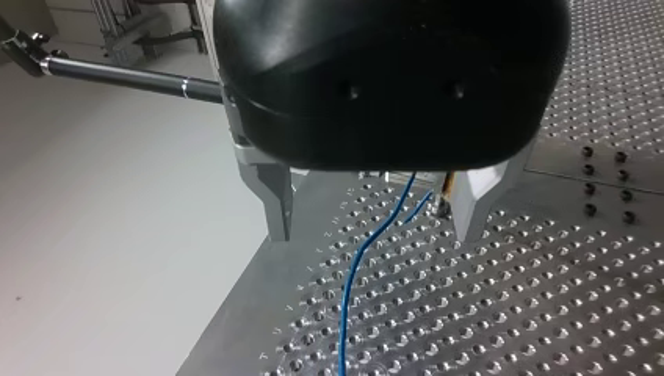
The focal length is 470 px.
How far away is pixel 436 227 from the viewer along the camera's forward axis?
404mm

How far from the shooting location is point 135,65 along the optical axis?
222.4 centimetres

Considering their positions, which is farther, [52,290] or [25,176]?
[25,176]

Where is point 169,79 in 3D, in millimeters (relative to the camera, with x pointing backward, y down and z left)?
(-686, -171, 239)

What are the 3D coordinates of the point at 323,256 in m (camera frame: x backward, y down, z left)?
(-0.384, 0.047, 0.010)

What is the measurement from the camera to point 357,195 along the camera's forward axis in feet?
1.44

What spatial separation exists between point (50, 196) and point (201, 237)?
0.58m

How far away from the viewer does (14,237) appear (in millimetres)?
1441

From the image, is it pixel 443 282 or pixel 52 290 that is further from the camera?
pixel 52 290

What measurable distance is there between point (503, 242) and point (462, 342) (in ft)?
0.35

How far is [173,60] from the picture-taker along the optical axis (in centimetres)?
224.8

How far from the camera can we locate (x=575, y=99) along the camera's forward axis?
1.820 feet

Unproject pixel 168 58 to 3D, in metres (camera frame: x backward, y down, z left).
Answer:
(-2.261, -0.661, 0.793)

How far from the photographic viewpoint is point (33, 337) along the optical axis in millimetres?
1178

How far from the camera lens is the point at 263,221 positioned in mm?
1454

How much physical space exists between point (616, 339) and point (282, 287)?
23.2 centimetres

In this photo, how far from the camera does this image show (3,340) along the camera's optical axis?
1169 mm

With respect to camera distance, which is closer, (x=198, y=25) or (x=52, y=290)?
(x=52, y=290)

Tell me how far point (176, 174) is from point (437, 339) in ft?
4.81

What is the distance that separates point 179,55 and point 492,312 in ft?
7.42

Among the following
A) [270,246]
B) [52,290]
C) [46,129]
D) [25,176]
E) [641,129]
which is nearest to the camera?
[270,246]

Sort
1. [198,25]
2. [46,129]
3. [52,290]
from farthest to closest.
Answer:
[198,25]
[46,129]
[52,290]

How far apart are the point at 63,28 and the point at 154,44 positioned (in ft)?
2.21
